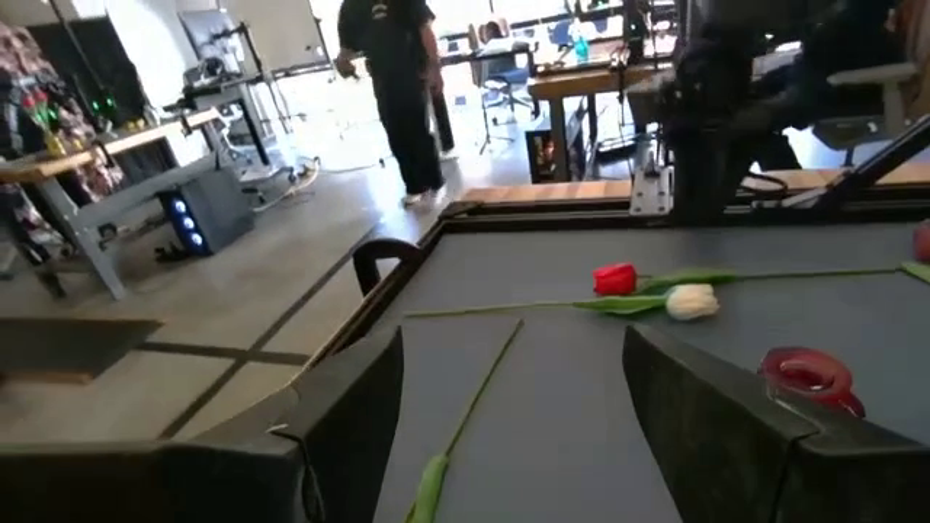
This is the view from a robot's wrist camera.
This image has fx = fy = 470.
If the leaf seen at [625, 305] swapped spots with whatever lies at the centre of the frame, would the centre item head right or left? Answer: Right.
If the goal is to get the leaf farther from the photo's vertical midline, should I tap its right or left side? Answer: Left.
